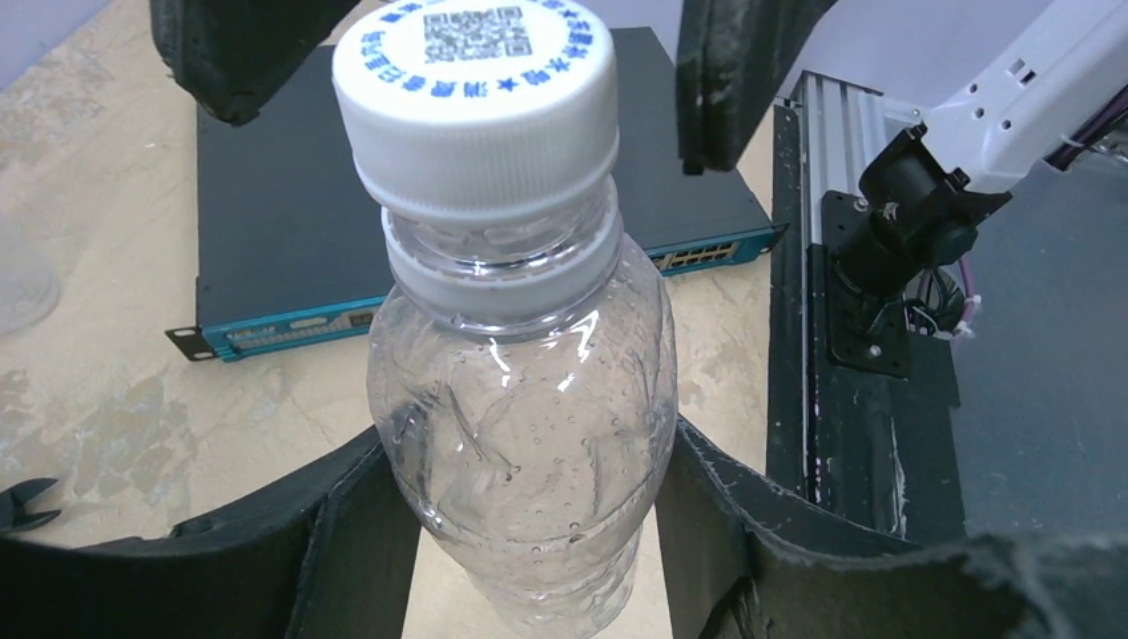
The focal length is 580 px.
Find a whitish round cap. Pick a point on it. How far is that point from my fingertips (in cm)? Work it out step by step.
Where the fingertips would meet: at (542, 417), depth ≈ 14.8 cm
Whitish round cap: at (475, 79), depth ≈ 5.6 cm
Ahead = object depth − fingertip depth = 5.6 − 14.8 = -9.2 cm
Right of the fingertips ≈ -0.2 cm
Down from the fingertips ≈ -4.8 cm
Total distance = √(ahead² + right² + down²) = √((-9.2)² + (-0.2)² + (-4.8)²) = 10.4 cm
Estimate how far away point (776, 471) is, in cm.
42.4
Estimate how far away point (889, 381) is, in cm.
47.1
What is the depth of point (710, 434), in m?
0.43
